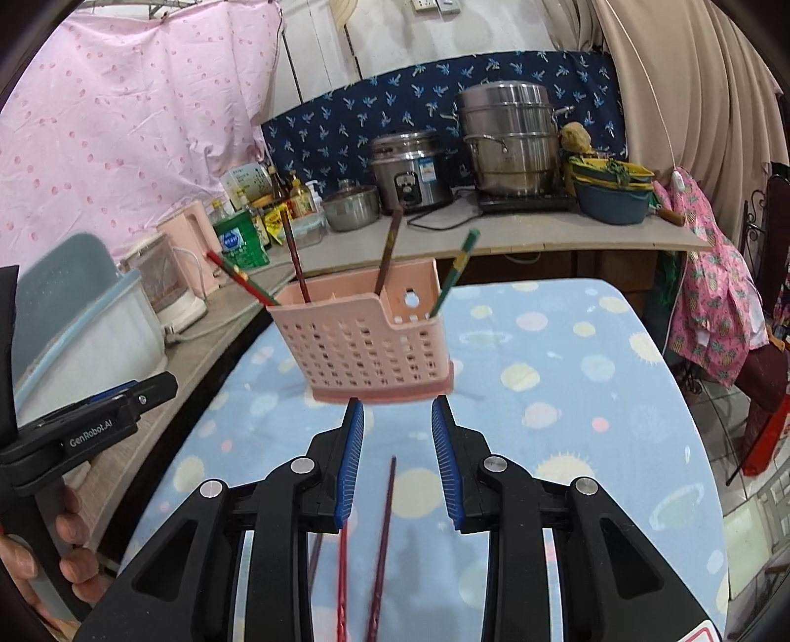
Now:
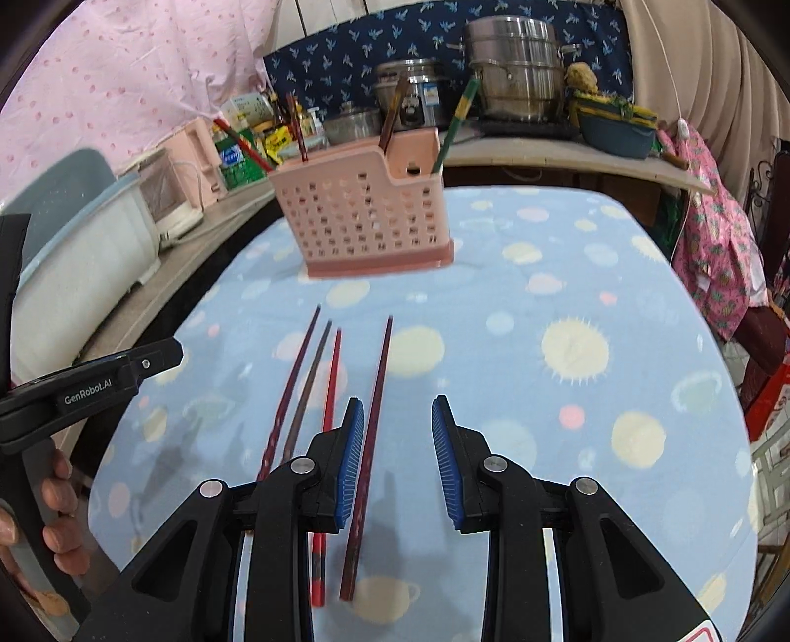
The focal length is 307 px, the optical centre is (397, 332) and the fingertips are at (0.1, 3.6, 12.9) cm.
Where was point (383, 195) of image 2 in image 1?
[383, 338]
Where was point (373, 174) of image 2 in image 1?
[371, 320]
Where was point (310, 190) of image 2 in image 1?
[311, 329]
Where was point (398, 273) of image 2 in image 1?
[401, 403]
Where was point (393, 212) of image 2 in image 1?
[393, 352]
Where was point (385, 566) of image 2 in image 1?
out of view
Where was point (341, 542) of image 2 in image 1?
out of view
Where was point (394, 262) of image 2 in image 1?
[397, 394]
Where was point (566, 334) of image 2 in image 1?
[556, 470]
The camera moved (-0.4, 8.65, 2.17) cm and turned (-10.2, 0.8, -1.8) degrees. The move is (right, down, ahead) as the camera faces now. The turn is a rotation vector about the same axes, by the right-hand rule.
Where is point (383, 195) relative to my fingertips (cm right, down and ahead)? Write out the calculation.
Same point in image 1: (383, 338)
Lens distortion: too large to triangulate
Depth by eye ≈ 28.3 cm
Right of the camera ≈ -1.4 cm
Down from the camera ≈ -13.5 cm
From the fingertips = (right, down, depth) - fingertips = (-1.4, -13.5, 28.3) - (0.1, 3.6, 12.9) = (-1.5, -17.1, 15.4) cm
Between the fingers? no
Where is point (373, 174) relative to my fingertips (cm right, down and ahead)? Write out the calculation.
Same point in image 1: (371, 320)
Lens distortion: too large to triangulate
Depth by eye ≈ 26.7 cm
Right of the camera ≈ -2.3 cm
Down from the camera ≈ -15.1 cm
From the fingertips = (right, down, depth) - fingertips = (-2.3, -15.1, 26.7) - (0.1, 3.6, 12.9) = (-2.4, -18.7, 13.8) cm
Between the fingers? no
